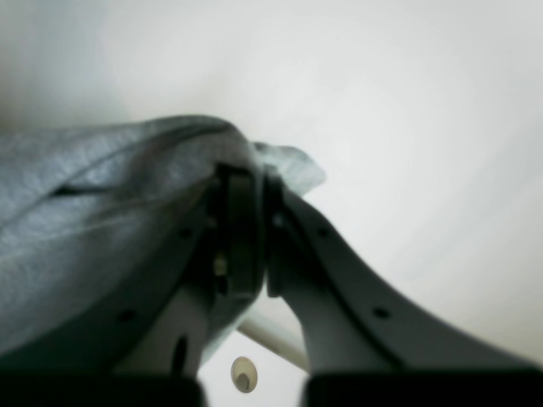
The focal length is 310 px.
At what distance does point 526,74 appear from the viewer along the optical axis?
41.2 centimetres

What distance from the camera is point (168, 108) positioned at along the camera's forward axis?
1.643ft

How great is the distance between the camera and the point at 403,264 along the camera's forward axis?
0.609 metres

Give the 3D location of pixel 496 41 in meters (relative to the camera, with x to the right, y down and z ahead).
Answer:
(0.278, -0.201, 0.397)

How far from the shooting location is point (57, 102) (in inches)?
20.48

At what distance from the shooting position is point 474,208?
1.727ft

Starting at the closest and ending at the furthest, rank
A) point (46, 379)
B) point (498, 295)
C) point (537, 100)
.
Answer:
1. point (46, 379)
2. point (537, 100)
3. point (498, 295)

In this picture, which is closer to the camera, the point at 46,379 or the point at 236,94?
the point at 46,379

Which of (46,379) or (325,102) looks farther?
(325,102)

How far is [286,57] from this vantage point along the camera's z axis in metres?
0.436

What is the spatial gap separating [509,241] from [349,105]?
14.63 inches

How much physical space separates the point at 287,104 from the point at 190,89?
153 millimetres

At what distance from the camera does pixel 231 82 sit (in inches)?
18.31

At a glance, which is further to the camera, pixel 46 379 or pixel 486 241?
pixel 486 241

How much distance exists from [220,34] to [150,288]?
44.8 centimetres

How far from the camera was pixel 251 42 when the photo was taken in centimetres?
43.1

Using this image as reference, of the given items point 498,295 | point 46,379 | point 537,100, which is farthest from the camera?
point 498,295

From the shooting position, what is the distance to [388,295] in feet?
0.209

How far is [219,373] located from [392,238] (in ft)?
1.393

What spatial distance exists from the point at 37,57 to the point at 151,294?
613mm

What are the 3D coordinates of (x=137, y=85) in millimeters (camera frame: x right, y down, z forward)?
(-215, -189, 486)

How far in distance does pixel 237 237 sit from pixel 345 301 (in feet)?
0.138

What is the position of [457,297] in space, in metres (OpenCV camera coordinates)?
(0.373, 0.188, 0.641)
